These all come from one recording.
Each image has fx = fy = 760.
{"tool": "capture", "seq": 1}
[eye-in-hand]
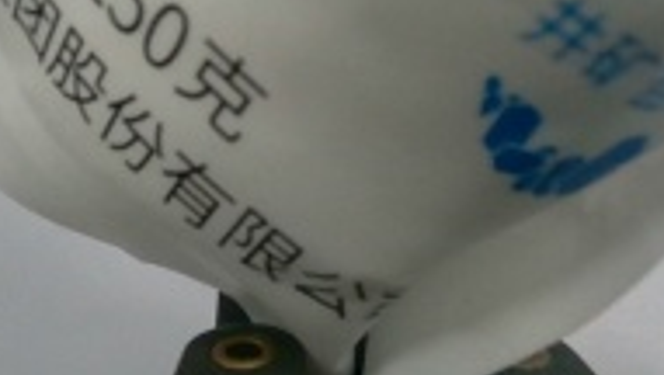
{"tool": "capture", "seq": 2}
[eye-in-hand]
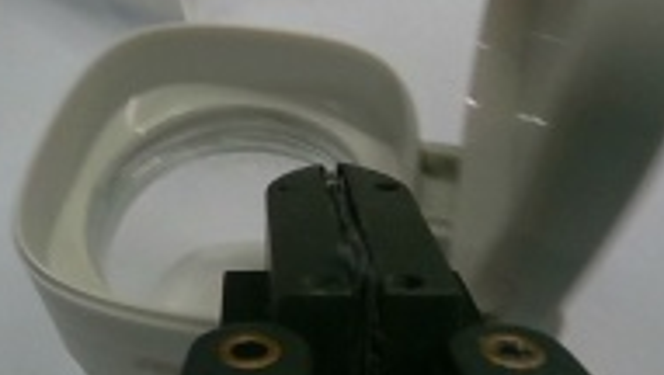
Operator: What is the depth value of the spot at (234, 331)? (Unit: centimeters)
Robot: 7.5 centimetres
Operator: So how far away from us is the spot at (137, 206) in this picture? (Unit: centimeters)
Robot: 26.4 centimetres
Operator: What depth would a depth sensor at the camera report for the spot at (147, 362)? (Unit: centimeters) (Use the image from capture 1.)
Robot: 14.7 centimetres
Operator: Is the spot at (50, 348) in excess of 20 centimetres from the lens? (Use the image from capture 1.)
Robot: No
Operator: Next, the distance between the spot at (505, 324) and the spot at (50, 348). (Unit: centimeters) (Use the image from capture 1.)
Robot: 11.1 centimetres
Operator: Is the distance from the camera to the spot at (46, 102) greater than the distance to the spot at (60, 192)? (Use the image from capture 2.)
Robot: Yes
